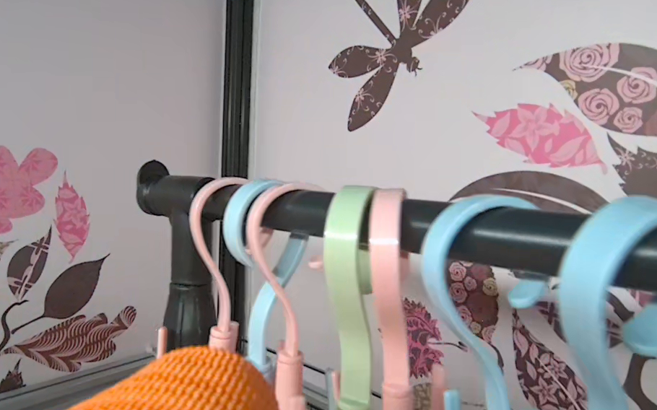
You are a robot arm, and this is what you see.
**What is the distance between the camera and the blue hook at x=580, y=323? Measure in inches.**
6 inches

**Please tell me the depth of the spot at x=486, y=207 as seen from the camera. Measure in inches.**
6 inches

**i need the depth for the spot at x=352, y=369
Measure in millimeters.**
198 millimeters

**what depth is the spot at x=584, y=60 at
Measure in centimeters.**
45 centimeters

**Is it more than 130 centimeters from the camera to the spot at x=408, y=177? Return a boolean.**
false

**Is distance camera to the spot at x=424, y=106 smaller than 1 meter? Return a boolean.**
true

